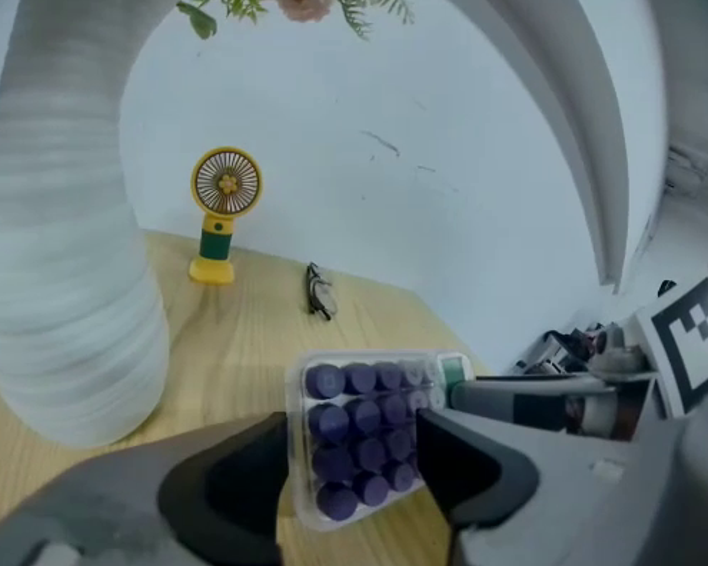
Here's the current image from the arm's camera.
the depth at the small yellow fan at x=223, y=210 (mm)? approx. 208 mm
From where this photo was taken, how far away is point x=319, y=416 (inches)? approx. 3.2 in
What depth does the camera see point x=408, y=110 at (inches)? approx. 12.4 in
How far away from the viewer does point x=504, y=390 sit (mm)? approx. 100 mm
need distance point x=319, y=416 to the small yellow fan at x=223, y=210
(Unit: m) approx. 0.225 m
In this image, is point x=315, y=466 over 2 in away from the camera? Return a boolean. true
